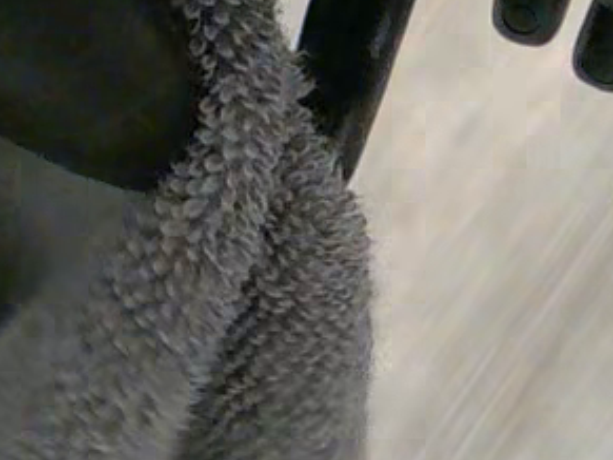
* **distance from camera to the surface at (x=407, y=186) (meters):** 0.712
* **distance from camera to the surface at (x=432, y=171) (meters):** 0.706
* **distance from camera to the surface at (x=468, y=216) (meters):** 0.679
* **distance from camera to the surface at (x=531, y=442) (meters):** 0.603
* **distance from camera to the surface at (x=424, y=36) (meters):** 0.750
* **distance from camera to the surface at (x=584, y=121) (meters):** 0.661
